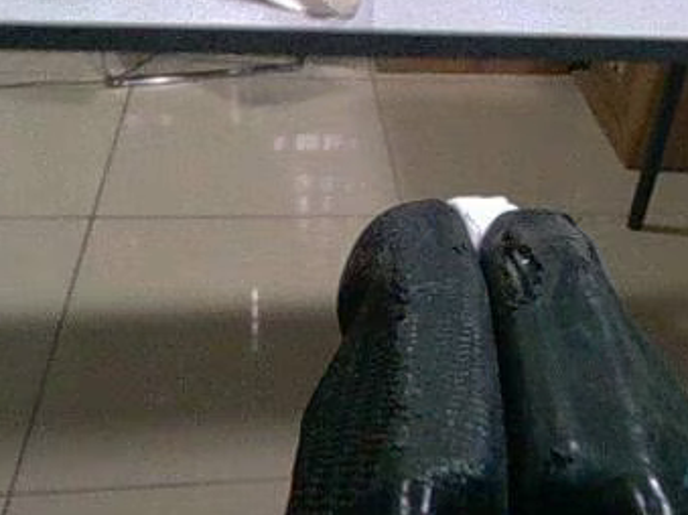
Operator: What's the z-distance of pixel (3, 495) from the camera? Answer in a sentence.
Robot: In this image, the depth of pixel (3, 495) is roughly 99.1 cm.
Operator: What depth would a depth sensor at the camera report for pixel (356, 266)? Answer in a sentence.
Robot: In this image, the depth of pixel (356, 266) is roughly 8.1 cm.
Operator: How far back from the lens is pixel (23, 469)? Answer in a sentence.
Robot: The picture puts pixel (23, 469) at a depth of 101.6 cm.
Operator: Please tell me the depth of pixel (557, 469) as seen from the camera. Answer in a sentence.
Robot: From the viewpoint of this photo, pixel (557, 469) is 6.1 cm away.
Operator: what is distance between pixel (3, 495) and pixel (557, 469)
Answer in a sentence.
Robot: The vector from pixel (3, 495) to pixel (557, 469) has a length of 104.1 cm.
Operator: Estimate depth: pixel (575, 363). Answer in a sentence.
Robot: The camera sees pixel (575, 363) at a depth of 6.6 cm.
Operator: Length of the straight line joining pixel (575, 363) and pixel (281, 11)? Answer in a sentence.
Robot: The distance from pixel (575, 363) to pixel (281, 11) is 41.4 cm.
